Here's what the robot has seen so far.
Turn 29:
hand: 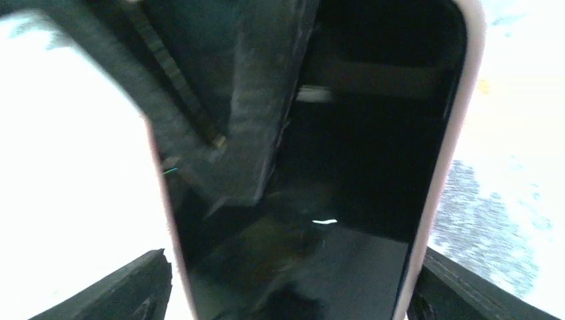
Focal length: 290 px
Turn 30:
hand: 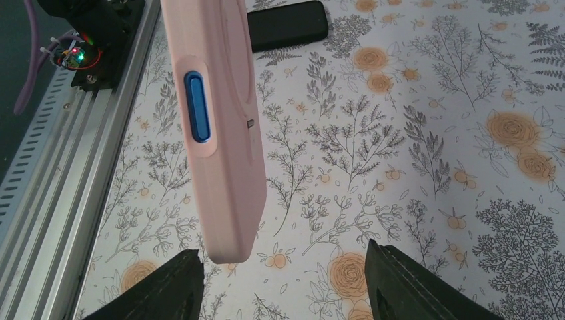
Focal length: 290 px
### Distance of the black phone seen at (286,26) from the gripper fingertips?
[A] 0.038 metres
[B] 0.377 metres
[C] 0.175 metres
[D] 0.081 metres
[B] 0.377 metres

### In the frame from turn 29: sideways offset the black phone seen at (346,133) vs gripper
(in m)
0.015 metres right.

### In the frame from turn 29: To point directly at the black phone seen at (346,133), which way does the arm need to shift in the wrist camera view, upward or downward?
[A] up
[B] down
[A] up

